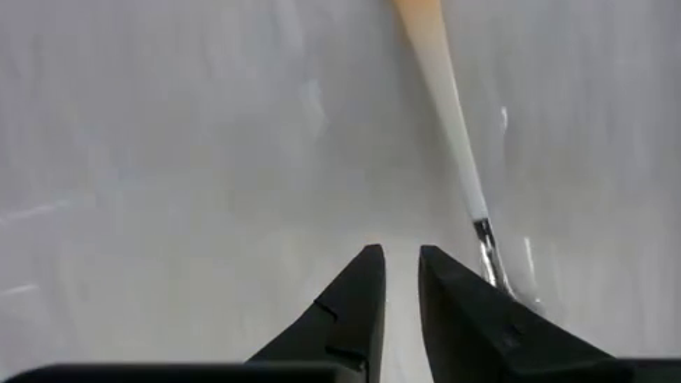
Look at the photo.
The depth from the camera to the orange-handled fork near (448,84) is 124 mm.
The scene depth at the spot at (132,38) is 127 mm.
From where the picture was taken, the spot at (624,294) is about 133 mm away.
